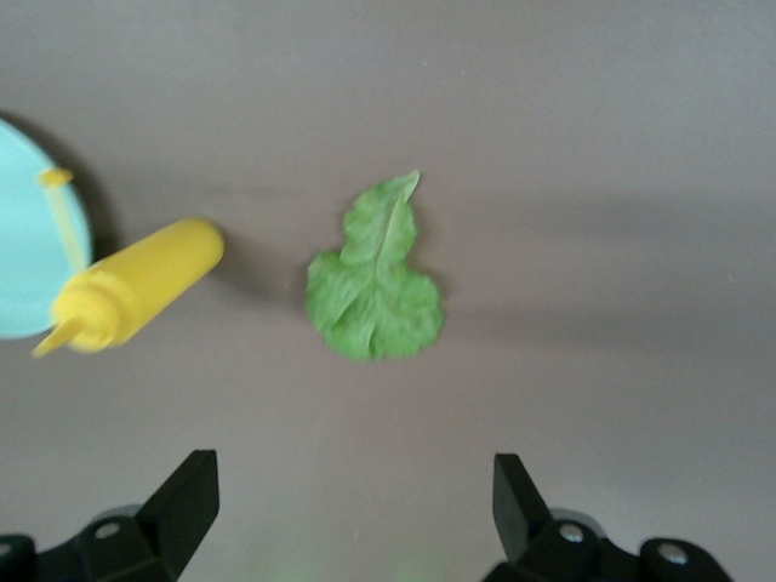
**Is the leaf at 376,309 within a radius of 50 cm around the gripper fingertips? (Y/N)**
Y

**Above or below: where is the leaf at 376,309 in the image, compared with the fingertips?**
above

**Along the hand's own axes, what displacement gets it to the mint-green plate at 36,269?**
left by 30.2 cm, up by 5.1 cm and forward by 26.0 cm

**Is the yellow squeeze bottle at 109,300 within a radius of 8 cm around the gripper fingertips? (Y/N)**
N

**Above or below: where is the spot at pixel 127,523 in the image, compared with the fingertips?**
below

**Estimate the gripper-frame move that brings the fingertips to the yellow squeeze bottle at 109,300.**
left by 14.8 cm, up by 4.4 cm and forward by 10.8 cm

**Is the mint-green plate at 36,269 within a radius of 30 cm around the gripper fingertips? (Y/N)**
N

